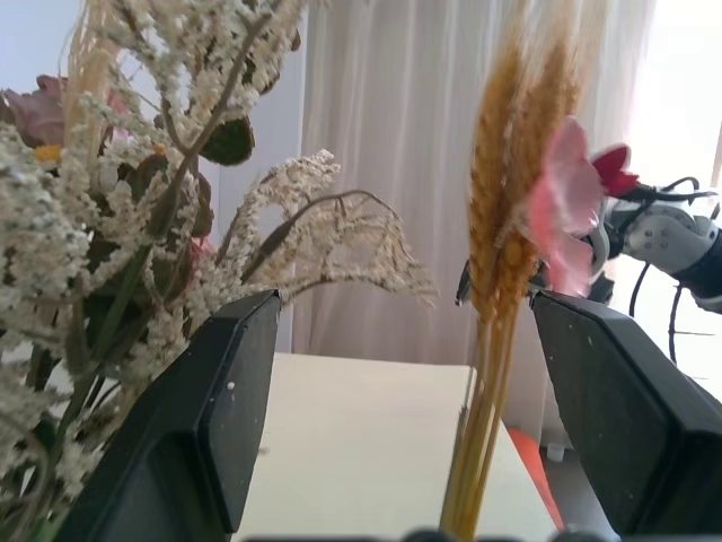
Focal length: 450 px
### Which sits in front relative to the camera, the point at (x=606, y=368) or the point at (x=212, y=117)?
the point at (x=606, y=368)

### The point at (x=107, y=373) — depth (m)?
0.119 m

### When you look at this photo, can you tell me which of the two, the point at (x=685, y=203) or the point at (x=219, y=365), is positioned farther away from the camera that took it?
the point at (x=685, y=203)

